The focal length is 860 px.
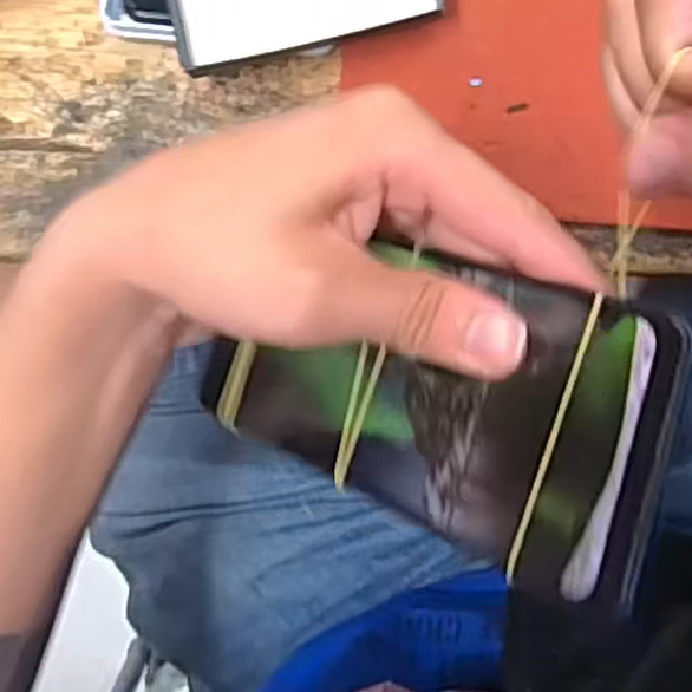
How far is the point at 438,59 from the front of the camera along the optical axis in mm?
349

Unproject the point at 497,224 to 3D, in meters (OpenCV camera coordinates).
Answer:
(0.041, -0.033, 0.226)

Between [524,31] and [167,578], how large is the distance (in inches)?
13.66

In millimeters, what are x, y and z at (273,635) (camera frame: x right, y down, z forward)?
(-36, 146, 509)

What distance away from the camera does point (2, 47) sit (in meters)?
0.36

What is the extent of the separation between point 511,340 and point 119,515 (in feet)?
1.15

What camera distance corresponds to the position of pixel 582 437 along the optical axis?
0.733 feet

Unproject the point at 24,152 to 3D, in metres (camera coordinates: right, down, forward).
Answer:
(-0.134, -0.083, 0.363)

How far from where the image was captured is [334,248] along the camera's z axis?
0.22 metres

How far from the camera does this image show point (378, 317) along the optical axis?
0.23 metres

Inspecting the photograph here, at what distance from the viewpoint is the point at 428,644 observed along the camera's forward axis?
0.43 metres

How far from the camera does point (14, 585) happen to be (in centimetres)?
31.4

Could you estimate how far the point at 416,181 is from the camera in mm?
223

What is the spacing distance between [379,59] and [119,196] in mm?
159

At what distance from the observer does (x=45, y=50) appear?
36.1cm
